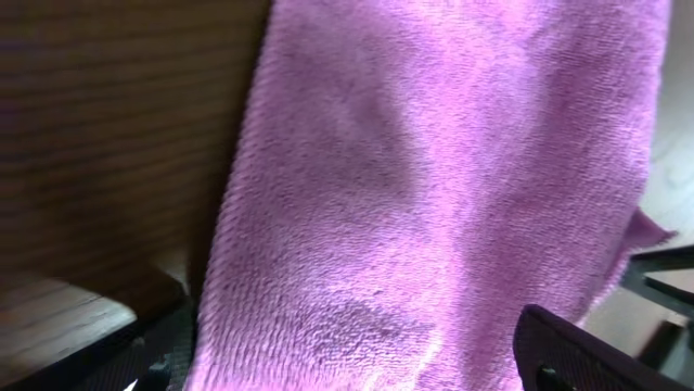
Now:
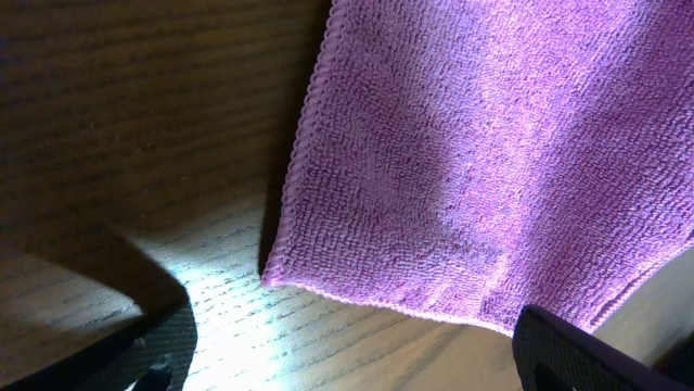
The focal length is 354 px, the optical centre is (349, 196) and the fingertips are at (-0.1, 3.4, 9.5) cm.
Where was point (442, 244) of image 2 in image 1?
[370, 334]
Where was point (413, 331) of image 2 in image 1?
out of view
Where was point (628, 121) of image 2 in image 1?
[531, 203]
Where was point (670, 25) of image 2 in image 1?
[555, 123]
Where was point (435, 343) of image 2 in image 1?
out of view
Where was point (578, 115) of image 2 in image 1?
[491, 196]
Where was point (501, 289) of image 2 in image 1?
[436, 360]
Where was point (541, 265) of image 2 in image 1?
[472, 336]
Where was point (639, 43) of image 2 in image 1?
[534, 136]
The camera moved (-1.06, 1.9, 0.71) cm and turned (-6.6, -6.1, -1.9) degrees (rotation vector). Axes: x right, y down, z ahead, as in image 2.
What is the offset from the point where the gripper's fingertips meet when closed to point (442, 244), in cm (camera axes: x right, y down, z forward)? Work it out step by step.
In image 1: (370, 334)
Lens distortion: small
Corrected for the turn = (370, 334) rotated by (6.6, 6.1, 1.9) degrees = (403, 291)
Parallax in y = 291 - 244 = 47 px
Pixels from centre = 291 - 196 = 95 px
Depth = (focal length * move down - pixels from centre * move ahead) / parallax = (354 * 1.9 - 95 * 0.71) / 47 = (672.6 - 67.45) / 47 = 605.15 / 47 = 12.9 cm
Right of the camera = (x - centre x) * depth / focal length = (442 - 349) * 12.9 / 354 = 3.4 cm
Down from the camera = (y - centre y) * depth / focal length = (244 - 196) * 12.9 / 354 = 1.7 cm
From the fingertips = (right, down, depth) - fingertips = (3.4, 1.7, 12.9) - (-0.1, 3.4, 9.5) = (3.5, -1.7, 3.4) cm
Would the fingertips close on that exact spot? no
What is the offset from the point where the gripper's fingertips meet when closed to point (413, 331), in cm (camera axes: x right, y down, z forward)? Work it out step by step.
In image 1: out of view, so can't triangulate
Estimated depth ≈ 14.3 cm
Right of the camera = (x - centre x) * depth / focal length = (413 - 349) * 14.3 / 354 = 2.6 cm
Down from the camera = (y - centre y) * depth / focal length = (331 - 196) * 14.3 / 354 = 5.5 cm
From the fingertips = (right, down, depth) - fingertips = (2.6, 5.5, 14.3) - (-0.1, 3.4, 9.5) = (2.7, 2.1, 4.8) cm
Would the fingertips close on that exact spot? no
